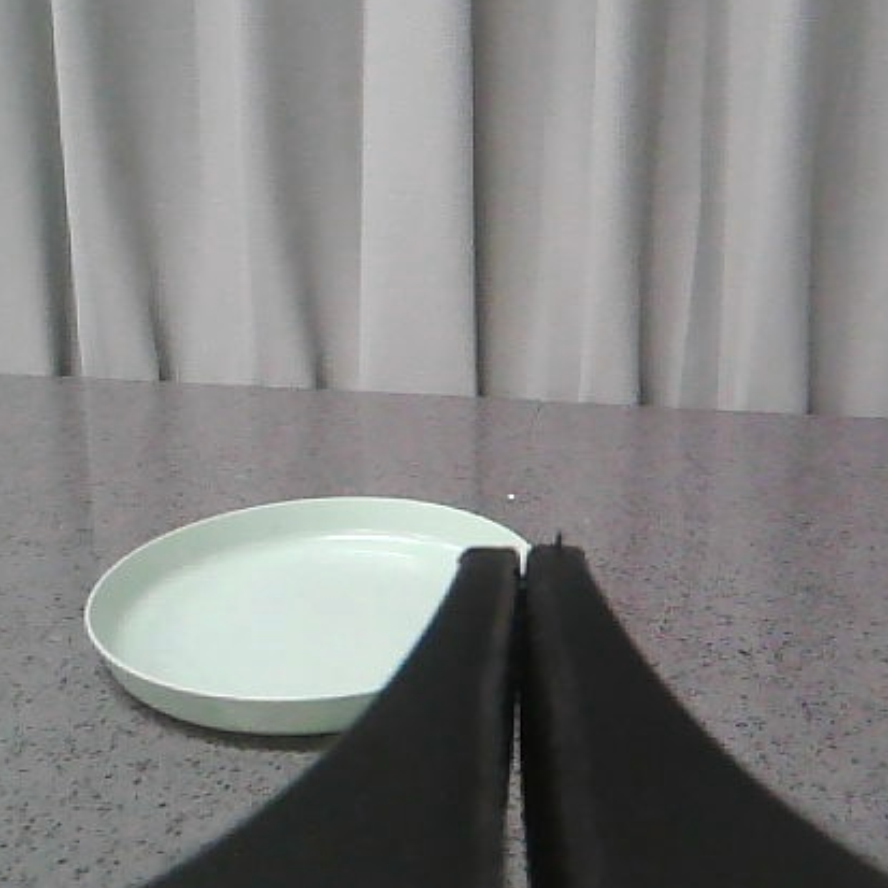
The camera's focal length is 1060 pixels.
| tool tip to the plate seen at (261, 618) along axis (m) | 0.27 |
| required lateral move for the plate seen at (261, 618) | left |
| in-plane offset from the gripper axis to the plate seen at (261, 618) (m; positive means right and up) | [-0.11, -0.19] |
